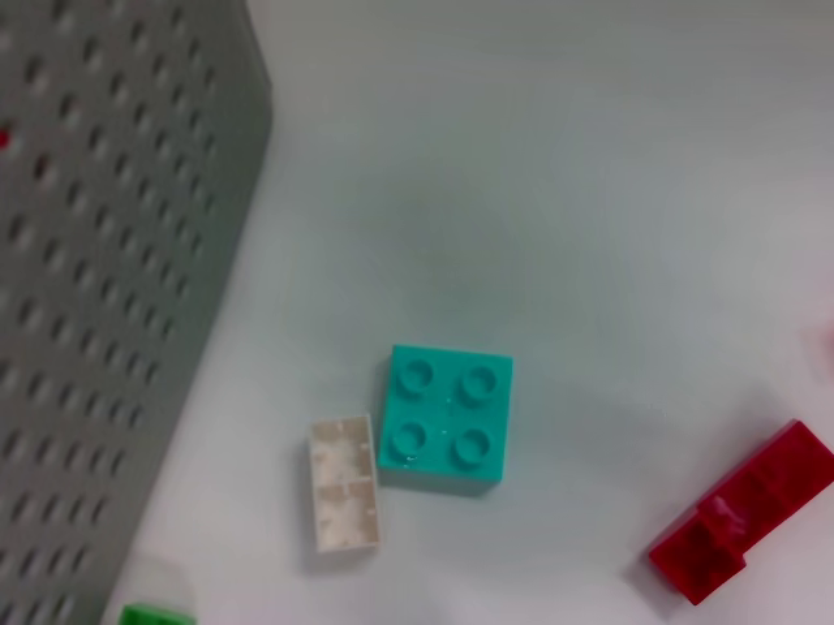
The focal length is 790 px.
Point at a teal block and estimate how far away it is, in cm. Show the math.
Pixel: (446, 416)
Edge pixels: (386, 406), (509, 420)
Span in pixels = sqrt((509 - 386)**2 + (420 - 406)**2) = 124 px
Physical span ~ 3.1 cm
Depth = focal length * physical span / span in pixels = 790 * 3.1 / 124 = 19.8 cm
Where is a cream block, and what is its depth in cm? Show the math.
Pixel: (345, 485)
Edge pixels: (338, 419), (348, 550)
Span in pixels = sqrt((348 - 338)**2 + (550 - 419)**2) = 131 px
Physical span ~ 3.1 cm
Depth = focal length * physical span / span in pixels = 790 * 3.1 / 131 = 18.7 cm
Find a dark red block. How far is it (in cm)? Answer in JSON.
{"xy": [749, 508], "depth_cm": 18.8}
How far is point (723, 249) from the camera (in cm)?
21.4
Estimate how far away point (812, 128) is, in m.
0.22
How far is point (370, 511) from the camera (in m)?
0.19
